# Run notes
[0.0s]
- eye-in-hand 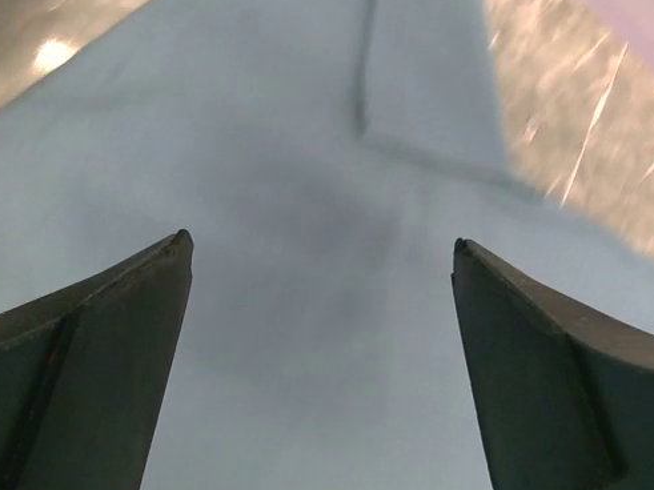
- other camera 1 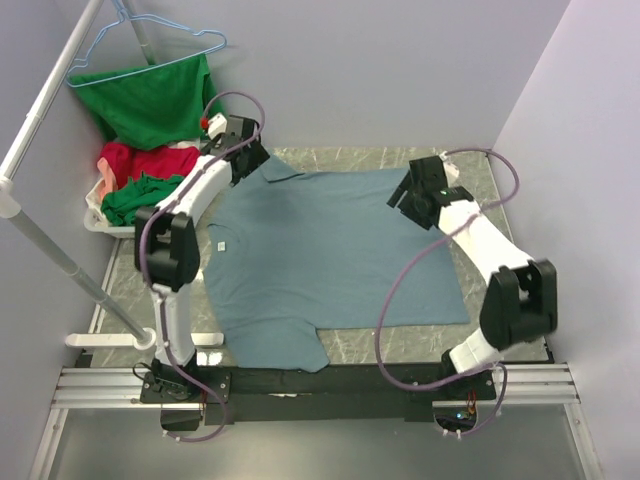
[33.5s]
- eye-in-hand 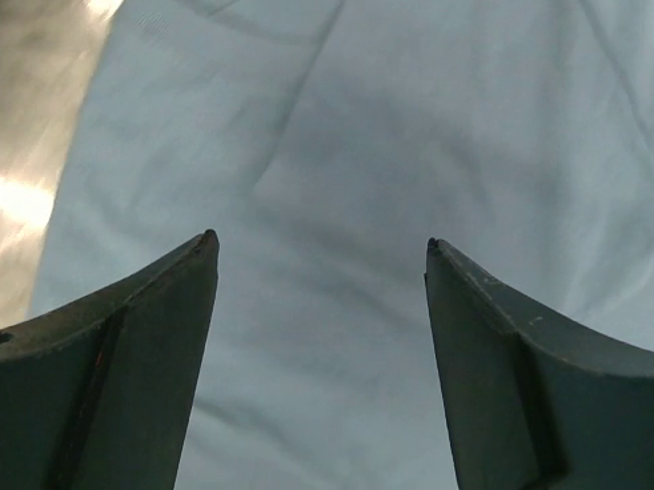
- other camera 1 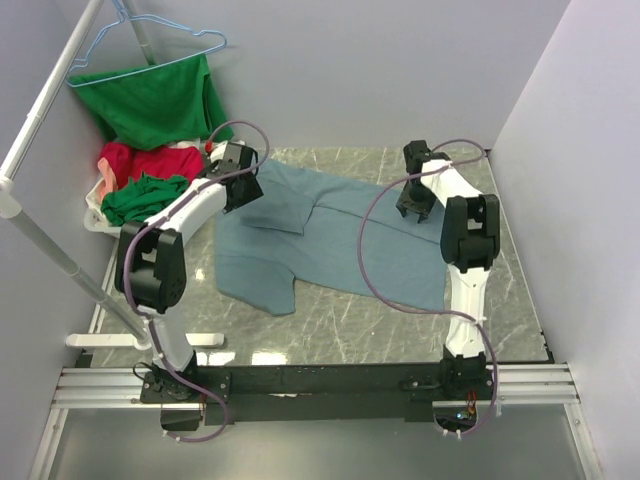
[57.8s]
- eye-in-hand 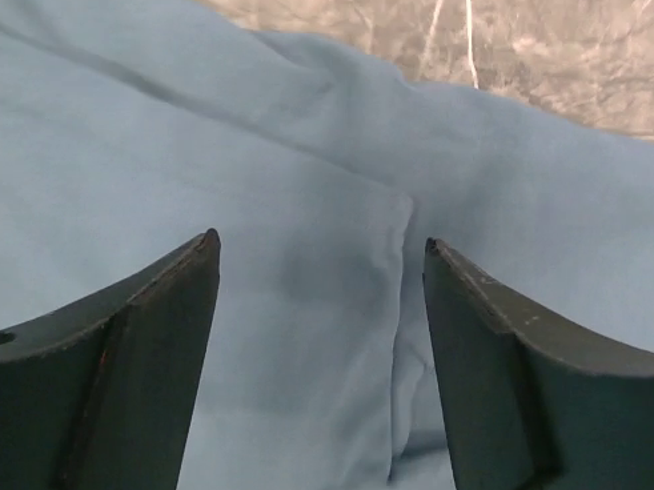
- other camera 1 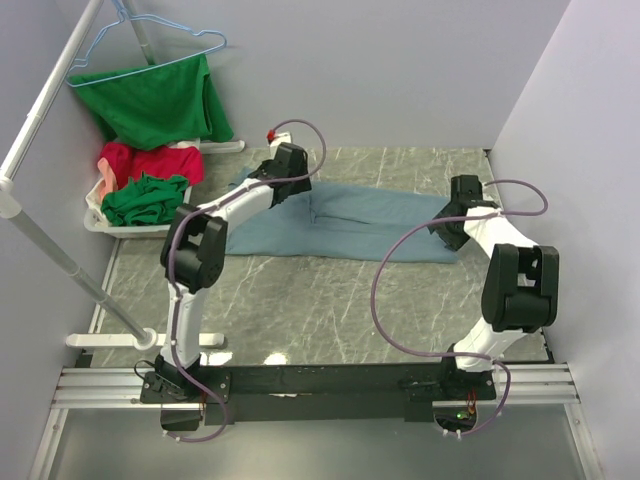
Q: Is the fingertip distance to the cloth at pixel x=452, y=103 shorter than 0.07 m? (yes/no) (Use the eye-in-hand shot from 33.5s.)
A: No
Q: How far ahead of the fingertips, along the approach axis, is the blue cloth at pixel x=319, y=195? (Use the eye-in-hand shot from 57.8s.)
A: 0.060 m
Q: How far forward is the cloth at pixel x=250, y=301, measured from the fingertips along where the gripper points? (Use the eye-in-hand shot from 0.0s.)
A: 0.049 m
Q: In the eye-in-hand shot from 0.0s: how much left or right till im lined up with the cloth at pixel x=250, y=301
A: Left: 0.045 m
